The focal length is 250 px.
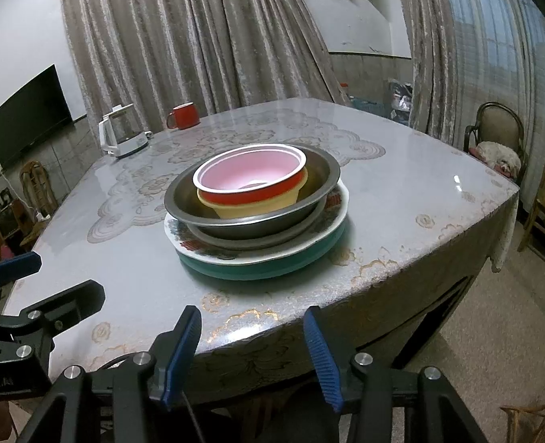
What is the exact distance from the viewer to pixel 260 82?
73.01 inches

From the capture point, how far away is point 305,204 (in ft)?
0.585

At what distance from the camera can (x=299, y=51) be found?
162.4 cm

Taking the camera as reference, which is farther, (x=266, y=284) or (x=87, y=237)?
(x=87, y=237)

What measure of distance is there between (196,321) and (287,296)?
112mm

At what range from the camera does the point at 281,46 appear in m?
1.623

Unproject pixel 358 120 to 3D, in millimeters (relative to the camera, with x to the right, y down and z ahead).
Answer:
(238, -280, 608)

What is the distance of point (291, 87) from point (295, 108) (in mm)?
1225

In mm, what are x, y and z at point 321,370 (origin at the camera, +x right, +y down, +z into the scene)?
(19, 55, 79)

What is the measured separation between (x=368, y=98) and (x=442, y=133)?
88.8cm

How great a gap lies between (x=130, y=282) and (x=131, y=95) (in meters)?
1.957

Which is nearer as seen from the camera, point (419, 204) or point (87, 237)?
point (419, 204)

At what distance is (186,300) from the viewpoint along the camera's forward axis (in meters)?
0.207

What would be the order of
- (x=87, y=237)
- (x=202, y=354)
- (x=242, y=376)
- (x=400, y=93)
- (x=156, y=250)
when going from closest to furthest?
(x=202, y=354)
(x=242, y=376)
(x=156, y=250)
(x=87, y=237)
(x=400, y=93)

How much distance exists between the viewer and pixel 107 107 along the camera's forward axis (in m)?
1.504

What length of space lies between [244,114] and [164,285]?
0.742 m

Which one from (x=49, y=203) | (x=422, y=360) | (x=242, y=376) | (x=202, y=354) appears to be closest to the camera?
(x=202, y=354)

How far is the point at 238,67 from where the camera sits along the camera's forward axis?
173.3cm

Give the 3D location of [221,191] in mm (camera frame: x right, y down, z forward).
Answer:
(-43, -26, 208)

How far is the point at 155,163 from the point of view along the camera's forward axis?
55.6 cm

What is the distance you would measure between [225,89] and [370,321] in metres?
2.010

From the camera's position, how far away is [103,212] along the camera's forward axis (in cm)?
39.1
